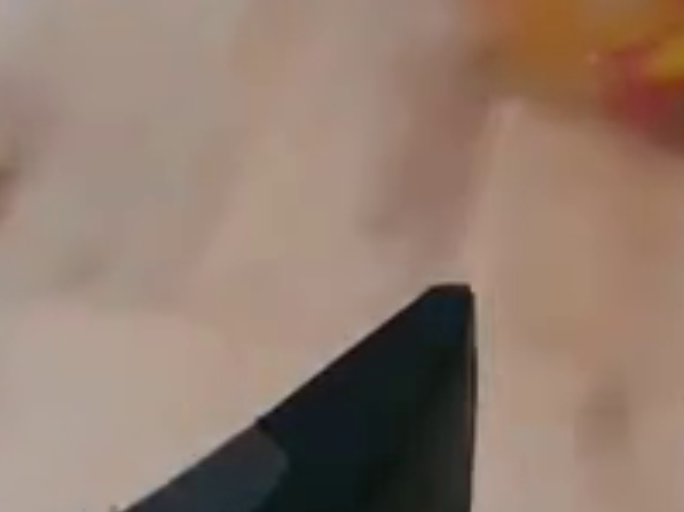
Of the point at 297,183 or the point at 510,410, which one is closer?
the point at 510,410

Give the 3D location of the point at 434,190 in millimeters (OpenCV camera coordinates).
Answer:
(30, -21, 352)

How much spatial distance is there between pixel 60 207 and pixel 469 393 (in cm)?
26.8

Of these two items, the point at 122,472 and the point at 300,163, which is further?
the point at 300,163

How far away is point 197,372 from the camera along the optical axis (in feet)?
1.023

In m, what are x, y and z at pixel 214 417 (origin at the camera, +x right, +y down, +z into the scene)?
(-0.031, 0.041, 0.304)

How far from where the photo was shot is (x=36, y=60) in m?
0.387

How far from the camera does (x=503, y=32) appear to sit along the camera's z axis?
14.68 inches

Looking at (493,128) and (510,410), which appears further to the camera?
(493,128)

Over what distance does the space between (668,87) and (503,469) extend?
13.4cm

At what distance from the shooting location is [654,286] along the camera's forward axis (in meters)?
0.329

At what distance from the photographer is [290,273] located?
332 mm

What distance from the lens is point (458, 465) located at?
92mm

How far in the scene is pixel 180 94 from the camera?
377 mm

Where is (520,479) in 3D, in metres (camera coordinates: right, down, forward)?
(0.047, 0.058, 0.292)

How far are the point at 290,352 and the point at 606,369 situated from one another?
8.8 centimetres

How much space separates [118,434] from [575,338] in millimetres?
125

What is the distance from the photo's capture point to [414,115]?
0.373m

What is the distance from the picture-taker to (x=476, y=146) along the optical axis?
364mm

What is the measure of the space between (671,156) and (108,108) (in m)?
0.185

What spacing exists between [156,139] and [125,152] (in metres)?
0.010
